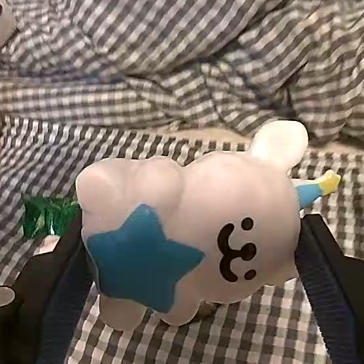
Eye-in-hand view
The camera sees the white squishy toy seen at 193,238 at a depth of 10.1 centimetres.
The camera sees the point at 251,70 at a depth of 47.8 centimetres.
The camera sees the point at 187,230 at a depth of 10.1 centimetres.
